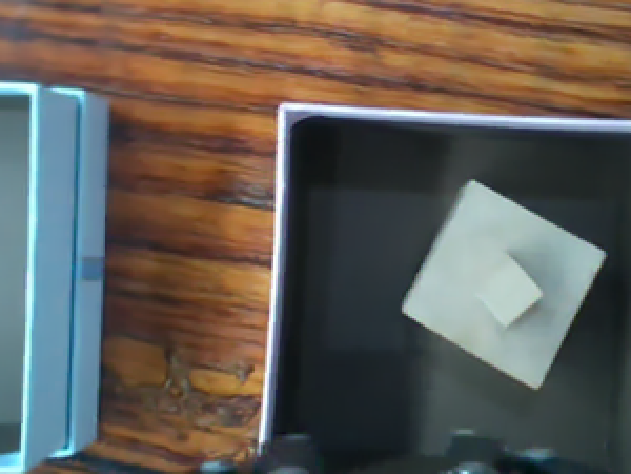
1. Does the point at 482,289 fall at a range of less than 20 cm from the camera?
no
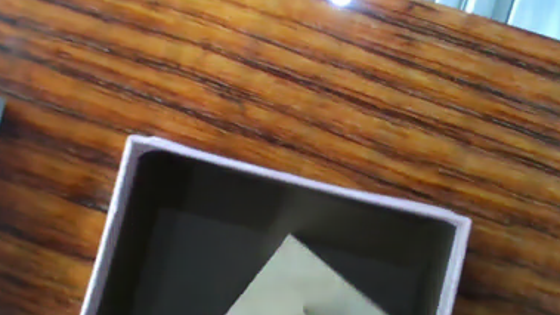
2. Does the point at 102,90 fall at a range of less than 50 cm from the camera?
yes
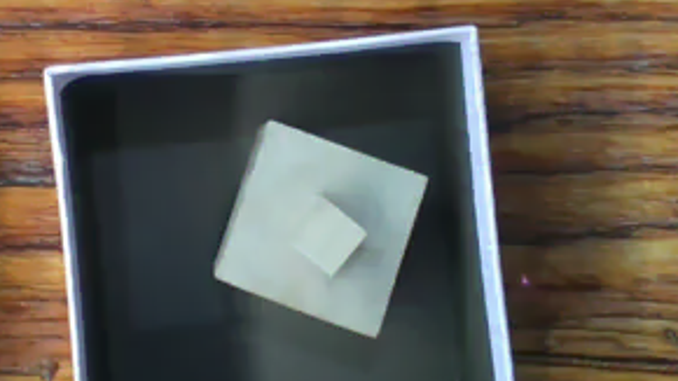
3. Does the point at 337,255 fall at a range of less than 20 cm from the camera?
no
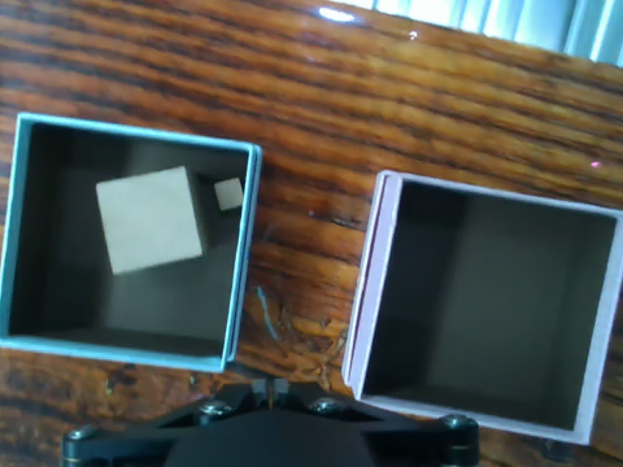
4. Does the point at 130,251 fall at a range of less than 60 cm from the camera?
yes
